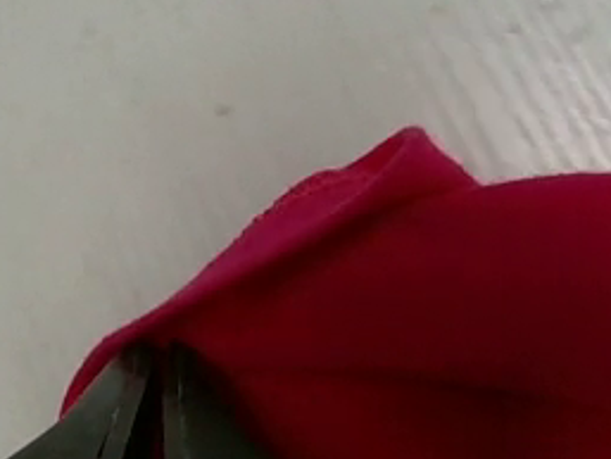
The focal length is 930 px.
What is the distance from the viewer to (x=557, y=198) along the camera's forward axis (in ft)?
0.44

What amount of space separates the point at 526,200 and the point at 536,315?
1.6cm

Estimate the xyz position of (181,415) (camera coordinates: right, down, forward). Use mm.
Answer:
(-15, 22, 109)

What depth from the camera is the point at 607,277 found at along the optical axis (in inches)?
5.29

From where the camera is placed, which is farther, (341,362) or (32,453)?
(341,362)

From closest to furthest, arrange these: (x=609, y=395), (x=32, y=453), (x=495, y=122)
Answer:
(x=32, y=453) → (x=609, y=395) → (x=495, y=122)

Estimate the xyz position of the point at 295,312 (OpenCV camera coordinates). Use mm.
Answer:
(-2, 13, 142)

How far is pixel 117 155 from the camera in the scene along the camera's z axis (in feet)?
0.60

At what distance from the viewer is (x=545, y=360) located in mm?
138

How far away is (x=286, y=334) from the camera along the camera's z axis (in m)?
0.14

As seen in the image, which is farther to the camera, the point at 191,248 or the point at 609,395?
the point at 191,248

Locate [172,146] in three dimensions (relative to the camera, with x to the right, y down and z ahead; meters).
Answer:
(-0.026, -0.016, 0.179)

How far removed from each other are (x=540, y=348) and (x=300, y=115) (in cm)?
6.3

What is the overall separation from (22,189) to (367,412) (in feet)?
0.29

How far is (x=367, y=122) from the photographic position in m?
0.17

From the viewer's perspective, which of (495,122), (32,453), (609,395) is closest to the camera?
(32,453)

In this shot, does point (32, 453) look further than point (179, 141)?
No

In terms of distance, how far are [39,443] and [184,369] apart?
0.03 meters

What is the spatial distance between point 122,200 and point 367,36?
0.06 meters

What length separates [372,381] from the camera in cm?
14.3

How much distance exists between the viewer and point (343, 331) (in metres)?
0.14

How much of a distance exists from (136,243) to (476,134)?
66 millimetres

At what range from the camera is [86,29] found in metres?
0.19
